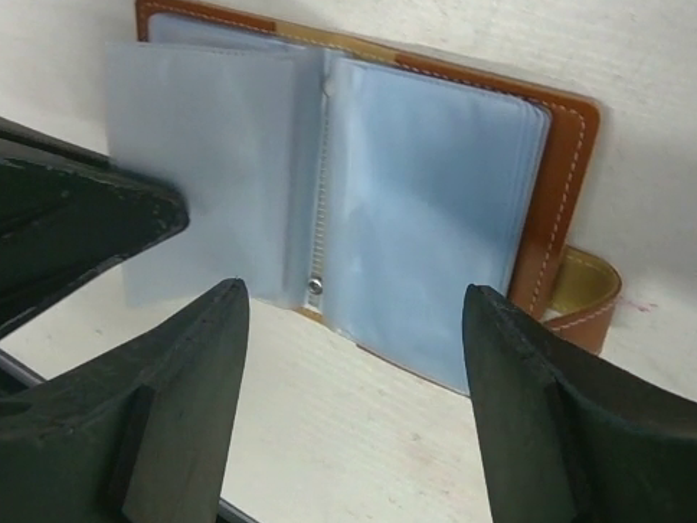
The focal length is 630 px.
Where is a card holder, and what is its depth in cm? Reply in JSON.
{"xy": [363, 153], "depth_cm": 18.8}
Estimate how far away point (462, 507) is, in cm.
23.6
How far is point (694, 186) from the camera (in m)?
0.155
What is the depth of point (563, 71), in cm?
16.0
